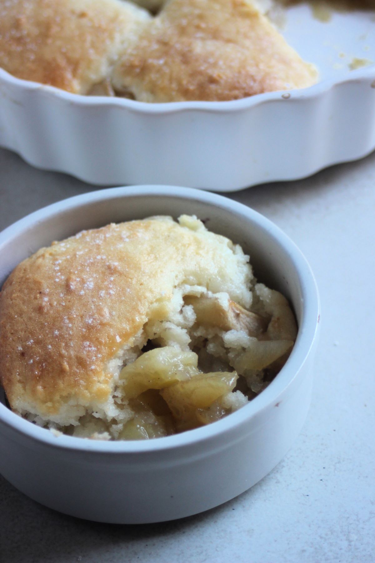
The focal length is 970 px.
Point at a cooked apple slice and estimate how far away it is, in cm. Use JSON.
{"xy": [226, 315], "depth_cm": 30.0}
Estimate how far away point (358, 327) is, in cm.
34.9
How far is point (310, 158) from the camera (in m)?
0.381
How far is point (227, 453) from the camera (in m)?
0.269
